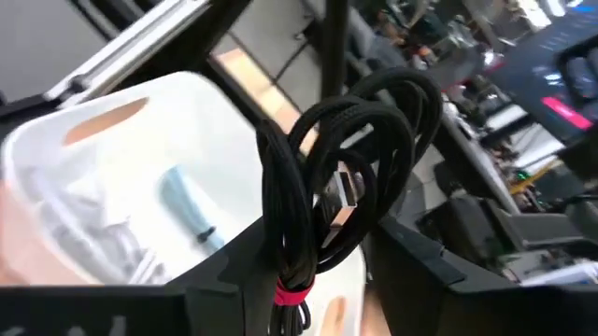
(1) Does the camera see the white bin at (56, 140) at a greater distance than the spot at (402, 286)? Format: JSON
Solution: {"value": true}
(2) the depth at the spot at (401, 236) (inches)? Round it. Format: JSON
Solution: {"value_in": 3}
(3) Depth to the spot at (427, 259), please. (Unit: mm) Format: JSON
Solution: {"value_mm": 69}
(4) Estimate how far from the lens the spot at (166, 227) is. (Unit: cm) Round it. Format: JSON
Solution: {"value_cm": 21}
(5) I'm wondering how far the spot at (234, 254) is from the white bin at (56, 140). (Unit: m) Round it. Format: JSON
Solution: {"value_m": 0.13}
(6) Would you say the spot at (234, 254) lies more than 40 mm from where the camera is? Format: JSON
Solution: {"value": true}
